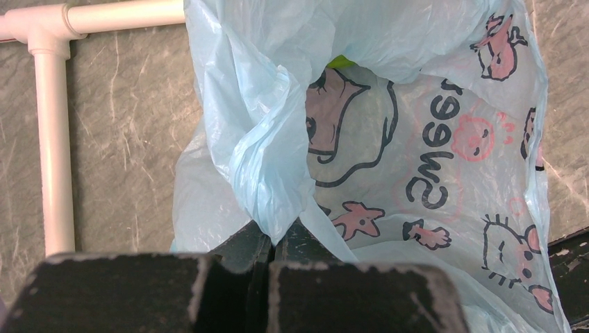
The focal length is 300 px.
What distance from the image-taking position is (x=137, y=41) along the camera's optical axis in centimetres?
31.7

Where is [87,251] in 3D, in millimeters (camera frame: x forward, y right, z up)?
(331, -231, -93)

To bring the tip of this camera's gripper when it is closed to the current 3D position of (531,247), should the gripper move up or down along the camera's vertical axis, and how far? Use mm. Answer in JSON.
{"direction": "down", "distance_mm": 42}

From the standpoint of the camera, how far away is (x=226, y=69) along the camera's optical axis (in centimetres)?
10.0

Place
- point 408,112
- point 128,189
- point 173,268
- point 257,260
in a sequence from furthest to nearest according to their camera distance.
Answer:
point 128,189
point 408,112
point 257,260
point 173,268

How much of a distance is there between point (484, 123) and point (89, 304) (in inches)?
11.90

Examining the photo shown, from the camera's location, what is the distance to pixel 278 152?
0.325 ft

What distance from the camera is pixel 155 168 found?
31.9cm

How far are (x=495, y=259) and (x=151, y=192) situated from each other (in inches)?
13.06

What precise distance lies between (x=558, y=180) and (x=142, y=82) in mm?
419

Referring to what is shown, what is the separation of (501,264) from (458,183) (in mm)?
74

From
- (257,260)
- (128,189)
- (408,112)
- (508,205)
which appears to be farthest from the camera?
(128,189)

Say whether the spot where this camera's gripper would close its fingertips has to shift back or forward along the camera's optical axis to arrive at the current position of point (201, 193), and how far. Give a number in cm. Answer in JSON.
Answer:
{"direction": "forward", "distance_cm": 13.2}

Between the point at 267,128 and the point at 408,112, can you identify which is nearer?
the point at 267,128

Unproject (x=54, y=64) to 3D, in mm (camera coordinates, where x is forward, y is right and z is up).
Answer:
(305, -247, 107)

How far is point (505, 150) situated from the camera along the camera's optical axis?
250 millimetres

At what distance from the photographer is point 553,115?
270mm

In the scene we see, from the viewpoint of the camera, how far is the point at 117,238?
32.7 centimetres

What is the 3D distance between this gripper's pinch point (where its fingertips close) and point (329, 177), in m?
0.151

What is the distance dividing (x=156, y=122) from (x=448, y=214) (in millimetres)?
305

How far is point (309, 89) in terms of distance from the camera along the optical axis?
0.957 feet

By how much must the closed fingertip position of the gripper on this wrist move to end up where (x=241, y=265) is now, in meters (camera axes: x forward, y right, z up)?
(-0.080, -0.006, -0.005)

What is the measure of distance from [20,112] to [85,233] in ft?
0.518

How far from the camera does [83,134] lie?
0.328 meters

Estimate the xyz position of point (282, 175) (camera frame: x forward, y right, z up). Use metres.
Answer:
(0.101, -0.004, -0.002)

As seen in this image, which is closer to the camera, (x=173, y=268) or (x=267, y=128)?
(x=173, y=268)

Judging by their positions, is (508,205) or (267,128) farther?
(508,205)
